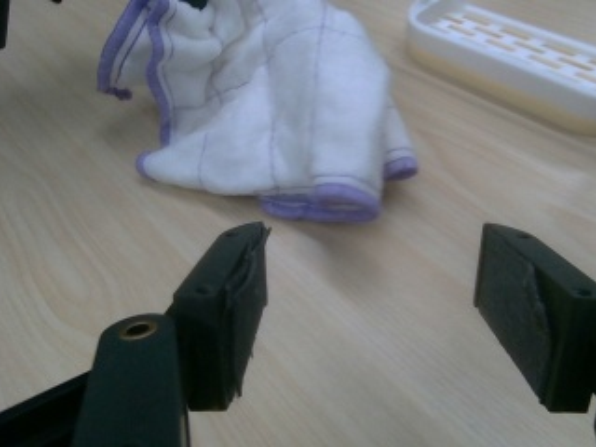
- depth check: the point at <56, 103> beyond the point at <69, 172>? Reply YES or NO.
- YES
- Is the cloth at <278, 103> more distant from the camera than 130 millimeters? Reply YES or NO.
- YES
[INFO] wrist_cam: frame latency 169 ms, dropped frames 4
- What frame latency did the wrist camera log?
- The logged frame latency was 169 ms.
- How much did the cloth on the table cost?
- The photo can't tell.
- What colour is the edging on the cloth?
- The edging is purple.
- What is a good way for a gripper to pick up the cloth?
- Pinch a raised fold of the fabric between the jaws and lift it gently.
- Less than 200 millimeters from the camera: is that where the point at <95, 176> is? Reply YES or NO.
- NO
